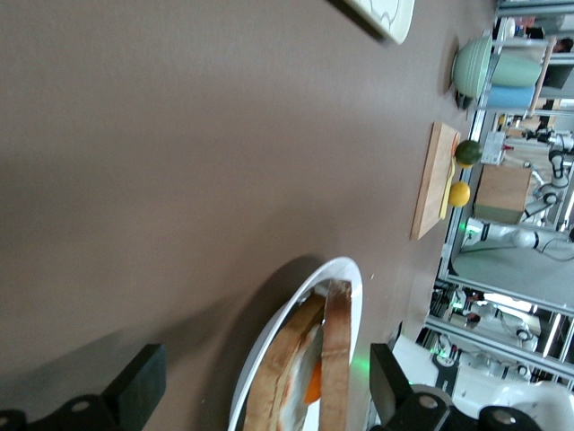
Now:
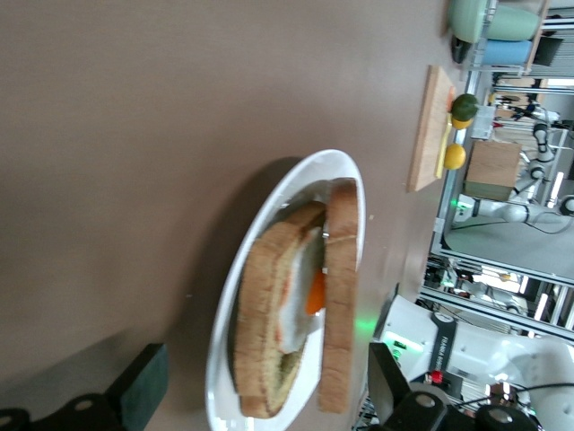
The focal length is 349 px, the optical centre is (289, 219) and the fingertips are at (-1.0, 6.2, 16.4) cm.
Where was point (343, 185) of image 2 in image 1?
[339, 299]
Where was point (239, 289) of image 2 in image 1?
[246, 398]
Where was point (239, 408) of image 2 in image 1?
out of view
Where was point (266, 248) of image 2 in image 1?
[270, 369]
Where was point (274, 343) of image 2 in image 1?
out of view
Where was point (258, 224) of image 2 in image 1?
[265, 347]
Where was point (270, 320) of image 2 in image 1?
[272, 421]
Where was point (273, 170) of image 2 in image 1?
[279, 276]
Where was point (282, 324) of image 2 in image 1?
[283, 420]
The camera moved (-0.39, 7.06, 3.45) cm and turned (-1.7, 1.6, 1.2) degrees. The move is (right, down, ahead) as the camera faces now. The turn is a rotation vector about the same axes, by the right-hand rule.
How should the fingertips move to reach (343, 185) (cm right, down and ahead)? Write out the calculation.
Same point in image 1: (339, 299)
Lens distortion: small
Without the rotation = (339, 299) rotated by (1.7, -1.6, -1.2) degrees = (330, 287)
Disparity in y = 287 - 185 = 102 px
Pixels from centre = 287 - 219 = 68 px
Depth = (focal length * move down - pixels from centre * move ahead) / disparity = (349 * 7.06 - 68 * 3.45) / 102 = (2463.94 - 234.6) / 102 = 2229.34 / 102 = 21.9 cm
Right of the camera = (x - centre x) * depth / focal length = (343 - 289) * 21.9 / 349 = 3.4 cm
Down from the camera = (y - centre y) * depth / focal length = (185 - 219) * 21.9 / 349 = -2.1 cm
Offset = (right, down, depth) - fingertips = (3.4, -2.1, 21.9) - (-1.0, 6.2, 16.4) = (4.4, -8.3, 5.5) cm
Would the fingertips close on that exact spot? no
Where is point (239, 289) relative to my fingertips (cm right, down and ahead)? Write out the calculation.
Same point in image 1: (246, 398)
Lens distortion: small
Without the rotation = (246, 398) rotated by (1.7, -1.6, -1.2) degrees = (240, 387)
Disparity in y = 387 - 289 = 98 px
Pixels from centre = 387 - 219 = 168 px
Depth = (focal length * move down - pixels from centre * move ahead) / disparity = (349 * 7.06 - 168 * 3.45) / 98 = (2463.94 - 579.6) / 98 = 1884.34 / 98 = 19.2 cm
Right of the camera = (x - centre x) * depth / focal length = (239 - 289) * 19.2 / 349 = -2.8 cm
Down from the camera = (y - centre y) * depth / focal length = (289 - 219) * 19.2 / 349 = 3.9 cm
Offset = (right, down, depth) - fingertips = (-2.8, 3.9, 19.2) - (-1.0, 6.2, 16.4) = (-1.8, -2.3, 2.8) cm
Would the fingertips close on that exact spot? no
